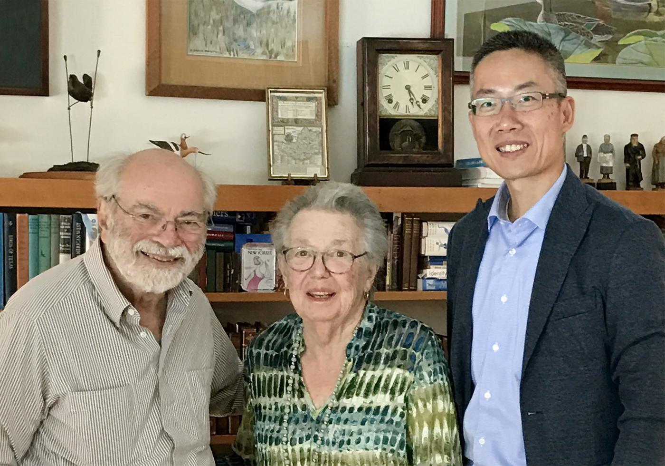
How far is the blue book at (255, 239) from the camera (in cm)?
228.7
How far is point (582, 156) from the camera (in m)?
2.641
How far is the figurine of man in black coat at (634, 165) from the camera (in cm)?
269.1
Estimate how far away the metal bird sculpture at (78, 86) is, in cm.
225.0
